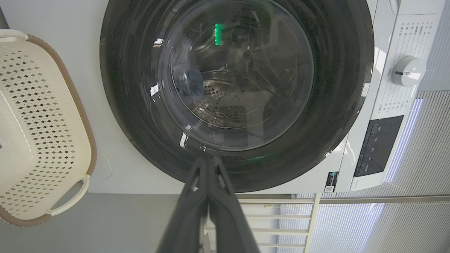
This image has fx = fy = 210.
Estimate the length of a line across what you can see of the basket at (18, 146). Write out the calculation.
Physical size ≈ 29.1 cm
Opposite edges: (18, 31), (18, 225)
Size in pixels = 225 − 31 = 194 px
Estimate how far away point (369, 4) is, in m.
0.304
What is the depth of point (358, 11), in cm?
28.5
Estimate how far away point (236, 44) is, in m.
0.398
